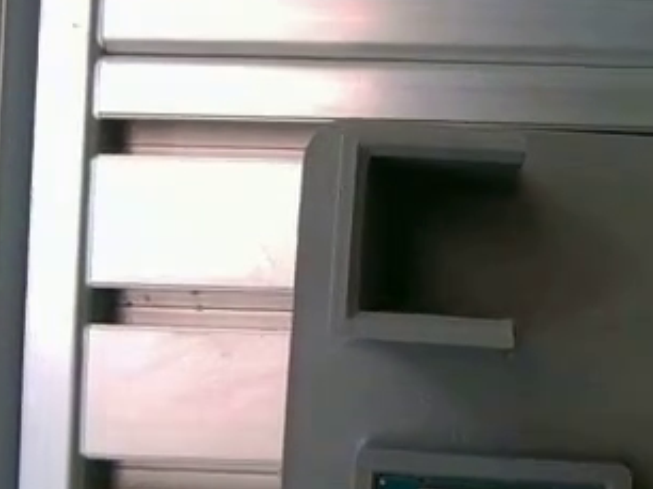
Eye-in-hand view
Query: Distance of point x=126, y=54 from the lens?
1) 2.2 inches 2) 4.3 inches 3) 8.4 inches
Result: 3
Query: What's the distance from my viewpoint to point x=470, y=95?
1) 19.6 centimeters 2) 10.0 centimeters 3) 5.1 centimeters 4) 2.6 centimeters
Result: 1
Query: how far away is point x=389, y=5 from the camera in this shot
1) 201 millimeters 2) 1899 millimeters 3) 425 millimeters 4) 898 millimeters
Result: 1
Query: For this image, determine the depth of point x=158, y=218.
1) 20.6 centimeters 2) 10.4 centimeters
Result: 1
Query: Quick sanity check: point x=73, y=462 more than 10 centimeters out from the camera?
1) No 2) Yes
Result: 2
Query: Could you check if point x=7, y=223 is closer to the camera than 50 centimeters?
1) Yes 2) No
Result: 1
